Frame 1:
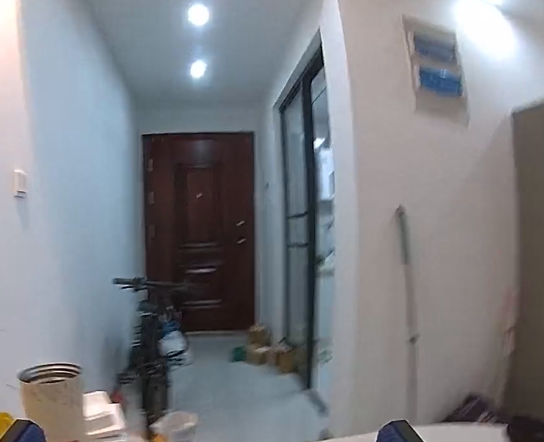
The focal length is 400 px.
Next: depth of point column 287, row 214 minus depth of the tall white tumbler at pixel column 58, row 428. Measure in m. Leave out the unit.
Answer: 2.96
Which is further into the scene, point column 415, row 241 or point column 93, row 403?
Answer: point column 415, row 241
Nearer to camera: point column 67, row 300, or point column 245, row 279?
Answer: point column 67, row 300
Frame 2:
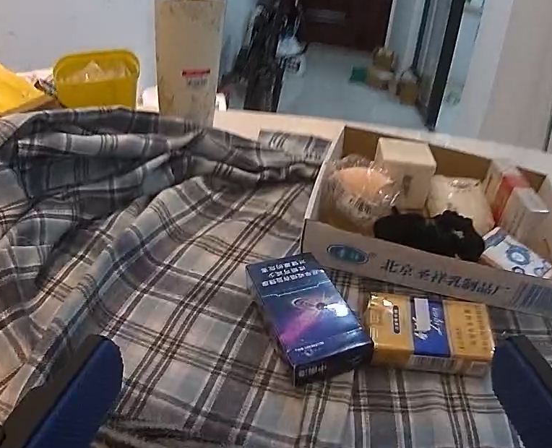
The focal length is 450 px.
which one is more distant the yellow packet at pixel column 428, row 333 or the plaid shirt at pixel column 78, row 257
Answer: plaid shirt
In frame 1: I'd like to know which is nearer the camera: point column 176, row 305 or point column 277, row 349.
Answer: point column 277, row 349
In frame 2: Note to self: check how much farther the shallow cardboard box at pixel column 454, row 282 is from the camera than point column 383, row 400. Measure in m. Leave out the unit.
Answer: 0.07
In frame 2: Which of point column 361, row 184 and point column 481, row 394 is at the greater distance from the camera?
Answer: point column 361, row 184
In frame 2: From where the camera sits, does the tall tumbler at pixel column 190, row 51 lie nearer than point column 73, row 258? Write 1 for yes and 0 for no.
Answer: 0
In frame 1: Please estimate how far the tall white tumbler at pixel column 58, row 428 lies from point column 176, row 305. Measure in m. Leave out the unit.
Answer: 3.87
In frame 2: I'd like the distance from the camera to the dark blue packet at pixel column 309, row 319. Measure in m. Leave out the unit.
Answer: 0.27
